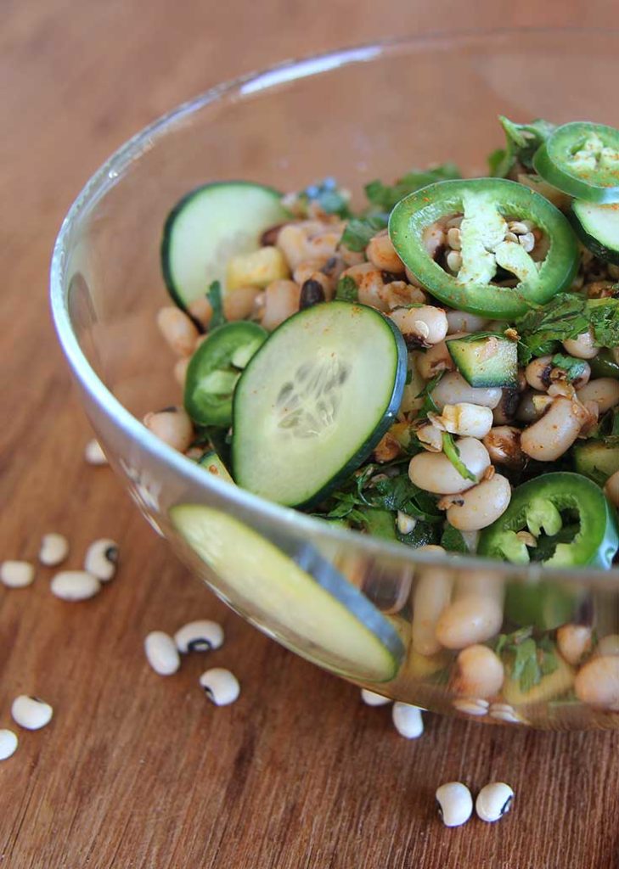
The span of the jalapeño slice seen at x=486, y=246 from edge to edge is 3 cm.
Out of the black-eyed pea seen at x=430, y=604 and the jalapeño slice seen at x=486, y=246, closest to the camera is the black-eyed pea.
The distance from the camera to the cucumber slice seen at x=293, y=596 is 20 cm.
The estimated length of the cucumber slice seen at x=293, y=596 is 4 cm.
